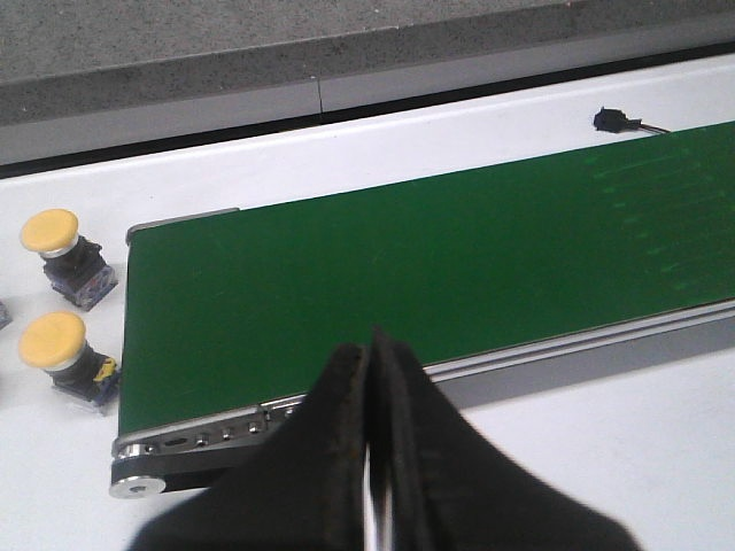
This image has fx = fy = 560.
Tell me how far into the scene the spot at <557, 67> sits, measured from the camera.
Answer:
58.8 centimeters
Guess how far the spot at <528, 417> is from the lens.
Answer:
37.1 centimeters
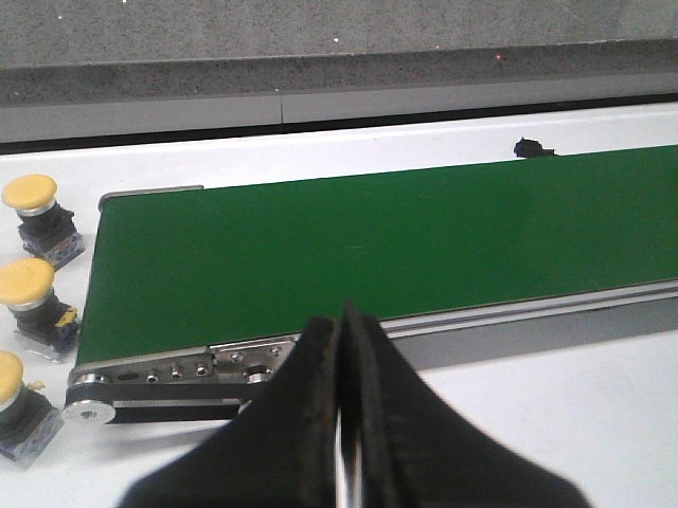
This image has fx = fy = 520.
Tell me how far into the scene the spot at <378, 467> sits, measured from the camera.
Answer:
6.8 centimeters
Guess how far the spot at <525, 234> is from the lens.
Answer:
40.0 centimeters
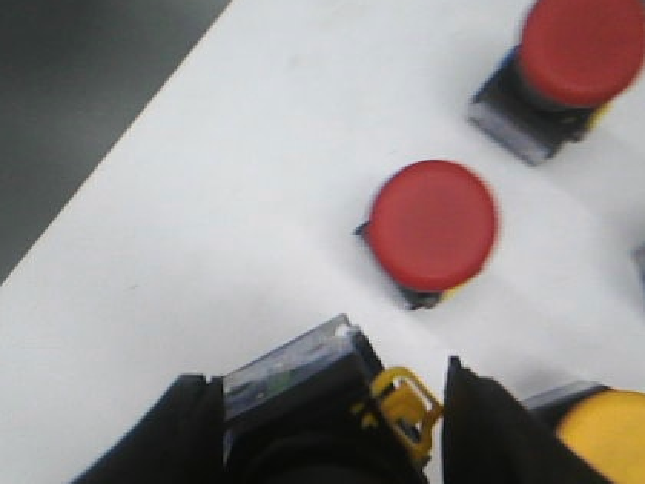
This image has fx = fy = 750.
Tell me how far into the scene the spot at <447, 466> sits, measured from the camera.
Answer:
12.5 centimeters
Guess how far the spot at <215, 366> is from the lens.
Answer:
28.7 centimeters
